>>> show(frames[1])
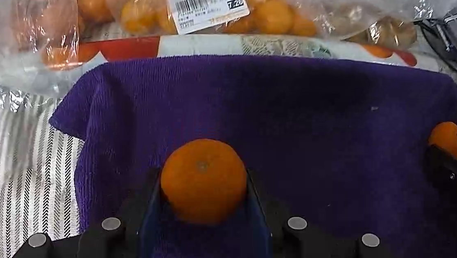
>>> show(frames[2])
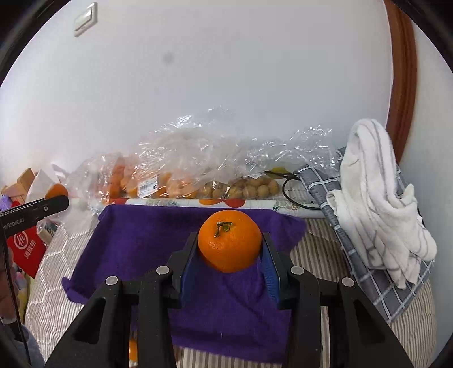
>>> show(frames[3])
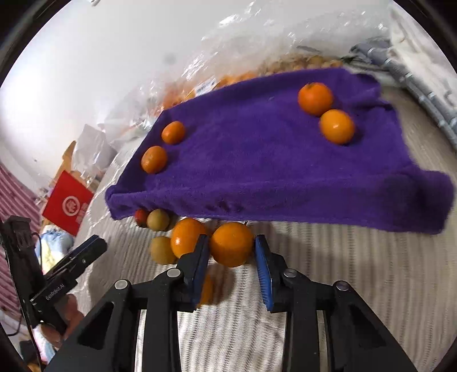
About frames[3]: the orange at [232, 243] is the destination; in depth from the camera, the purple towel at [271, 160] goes closer
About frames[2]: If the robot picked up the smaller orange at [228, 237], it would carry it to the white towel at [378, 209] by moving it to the right in the frame.
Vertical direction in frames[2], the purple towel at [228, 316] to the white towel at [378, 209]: up.
